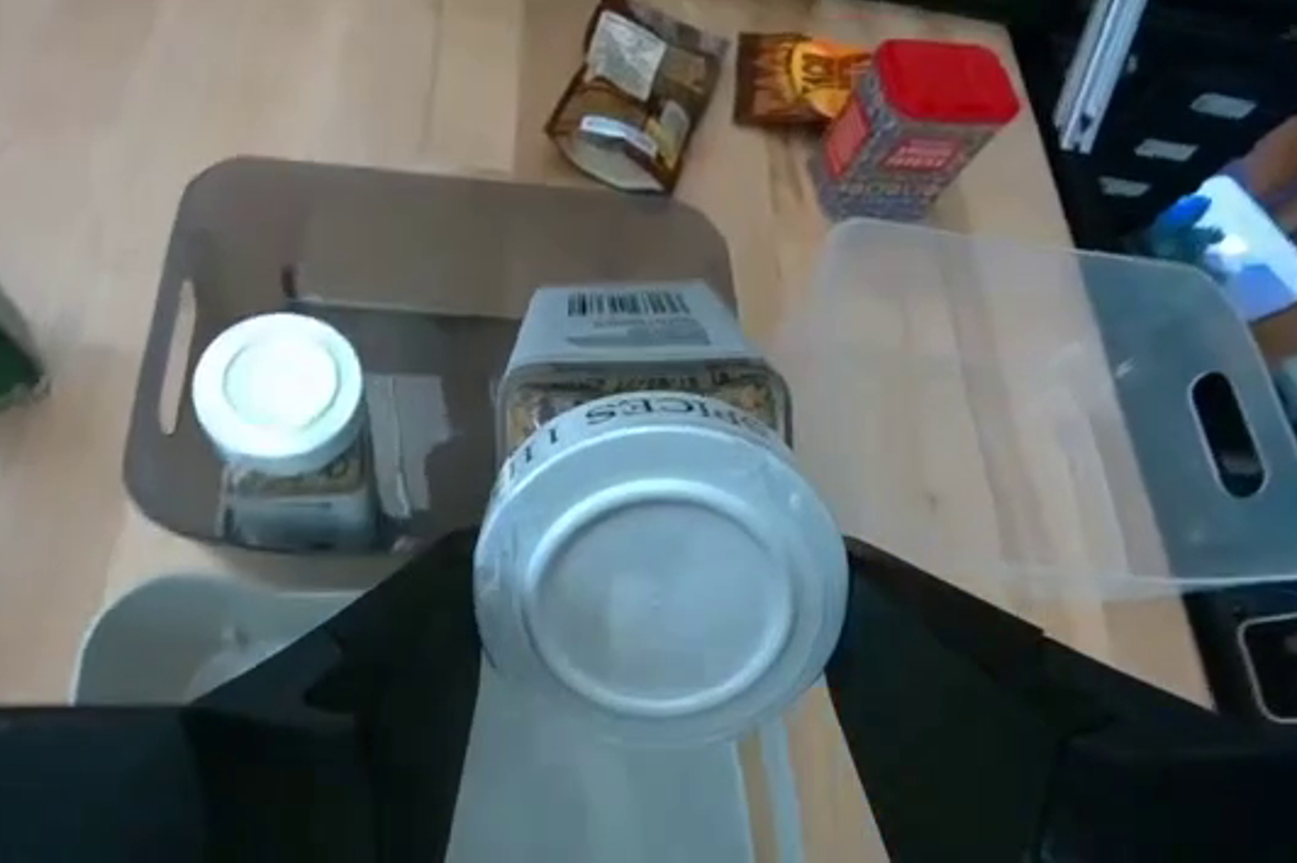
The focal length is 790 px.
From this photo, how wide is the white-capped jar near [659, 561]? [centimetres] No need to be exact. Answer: 4 centimetres
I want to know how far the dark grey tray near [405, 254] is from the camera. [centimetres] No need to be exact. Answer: 37 centimetres
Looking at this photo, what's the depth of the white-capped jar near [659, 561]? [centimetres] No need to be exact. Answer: 9 centimetres
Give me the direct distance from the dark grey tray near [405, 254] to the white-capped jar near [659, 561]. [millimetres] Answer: 309 millimetres
